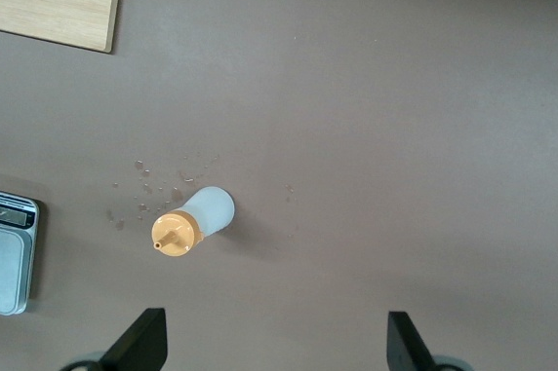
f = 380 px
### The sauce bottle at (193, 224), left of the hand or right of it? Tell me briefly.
Left!

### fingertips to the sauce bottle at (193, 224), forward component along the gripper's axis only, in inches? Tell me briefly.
11.3 inches more.

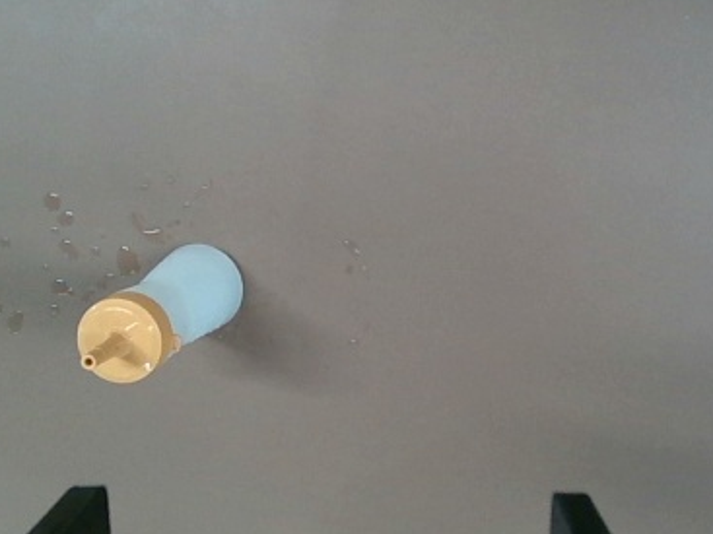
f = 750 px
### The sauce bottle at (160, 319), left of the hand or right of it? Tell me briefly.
Left!

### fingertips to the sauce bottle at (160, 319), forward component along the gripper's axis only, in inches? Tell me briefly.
11.4 inches more.

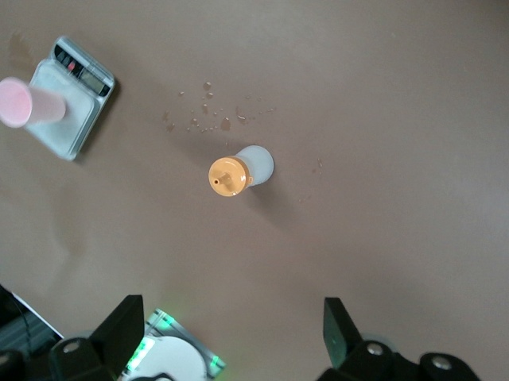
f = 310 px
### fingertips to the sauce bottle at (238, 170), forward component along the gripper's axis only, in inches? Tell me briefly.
9.9 inches more.

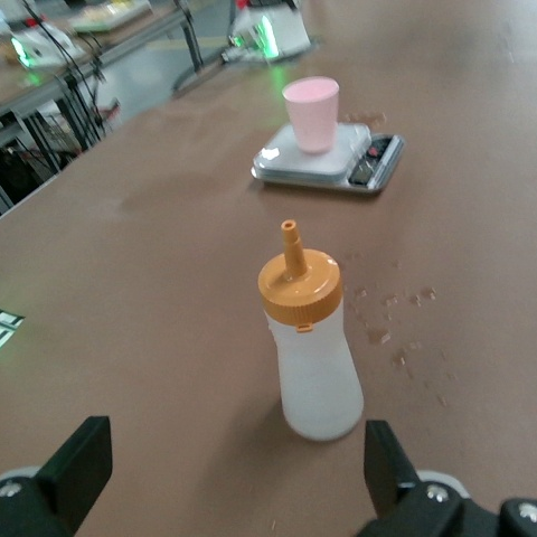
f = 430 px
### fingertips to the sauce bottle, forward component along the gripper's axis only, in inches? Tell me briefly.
4.9 inches more.

